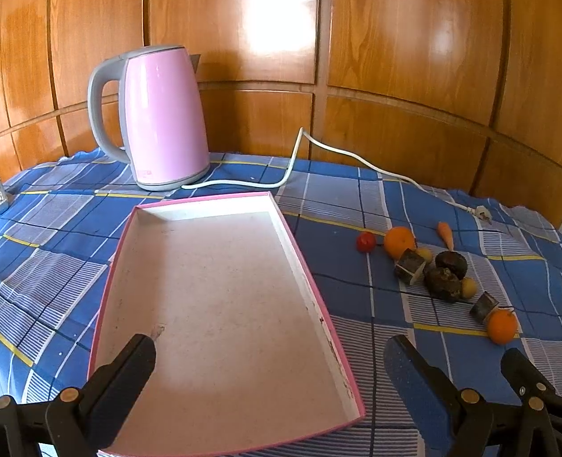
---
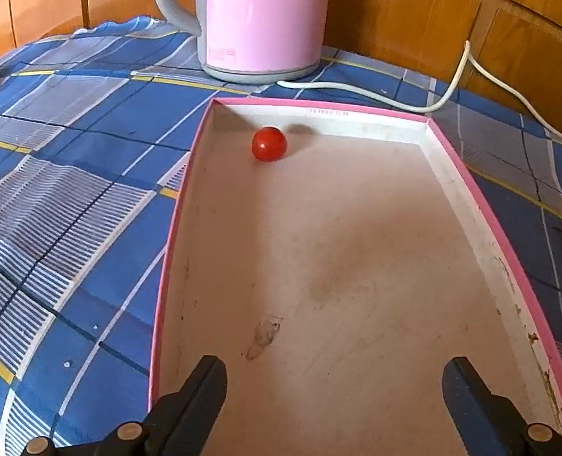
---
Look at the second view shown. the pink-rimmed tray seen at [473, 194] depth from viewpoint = 8.4 inches
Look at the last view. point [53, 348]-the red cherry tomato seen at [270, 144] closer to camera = point [53, 348]
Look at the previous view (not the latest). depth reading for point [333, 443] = 5.7 inches
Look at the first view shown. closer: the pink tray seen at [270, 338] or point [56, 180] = the pink tray seen at [270, 338]
